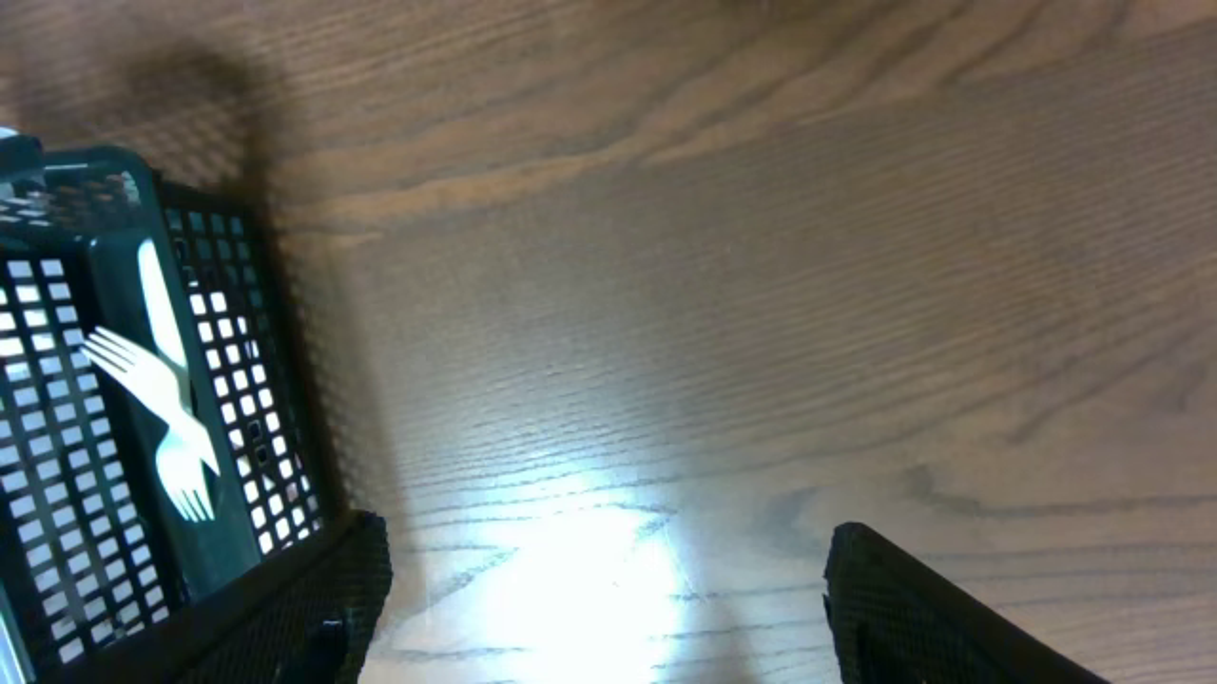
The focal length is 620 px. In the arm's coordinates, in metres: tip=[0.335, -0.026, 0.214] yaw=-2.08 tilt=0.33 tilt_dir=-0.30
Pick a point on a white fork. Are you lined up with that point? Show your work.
White fork: at (116, 354)
Where the gripper would land: (636, 359)
Error right in the picture ≈ -0.273 m
Error up in the picture ≈ 0.000 m
Picture right, in the arm's axes = (cos(yaw), sin(yaw)) = (cos(-2.08), sin(-2.08)) = (-0.487, -0.873)
Picture up, in the arm's axes = (-sin(yaw), cos(yaw)) = (0.873, -0.487)
Move = error right × picture right + error up × picture up = -0.273 × (-0.487, -0.873) + 0.000 × (0.873, -0.487) = (0.133, 0.238) m
Goal = tip + move = (0.335, -0.026) + (0.133, 0.238) = (0.468, 0.212) m
Distance to move = √(0.133² + 0.238²) = 0.273 m
Lined up (within 0.02 m)? 0.273 ≥ 0.02, so no
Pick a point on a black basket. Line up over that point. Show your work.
Black basket: at (107, 561)
Where the gripper would land: (636, 359)
Error right in the picture ≈ -0.271 m
Error up in the picture ≈ -0.105 m
Picture right, in the arm's axes = (cos(yaw), sin(yaw)) = (cos(-2.08), sin(-2.08)) = (-0.487, -0.873)
Picture up, in the arm's axes = (-sin(yaw), cos(yaw)) = (0.873, -0.487)
Move = error right × picture right + error up × picture up = -0.271 × (-0.487, -0.873) + (-0.105) × (0.873, -0.487) = (0.040, 0.288) m
Goal = tip + move = (0.335, -0.026) + (0.040, 0.288) = (0.375, 0.262) m
Distance to move = √(0.040² + 0.288²) = 0.291 m
Lined up already (within 0.02 m)? 0.291 ≥ 0.02, so no
